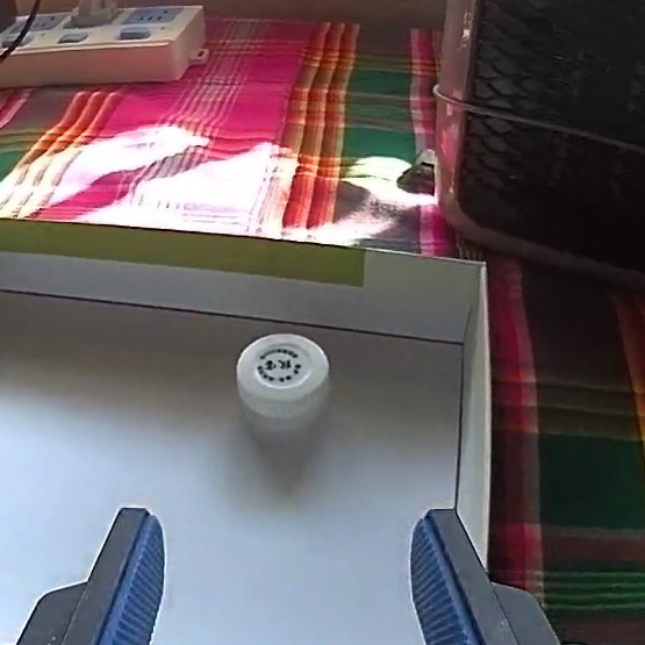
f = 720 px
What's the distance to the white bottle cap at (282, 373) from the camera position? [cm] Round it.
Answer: ~20 centimeters
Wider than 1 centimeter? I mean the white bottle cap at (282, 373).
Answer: Yes
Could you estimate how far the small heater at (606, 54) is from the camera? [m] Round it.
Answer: ~0.20 meters
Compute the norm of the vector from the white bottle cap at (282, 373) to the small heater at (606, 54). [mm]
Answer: ~146 millimeters
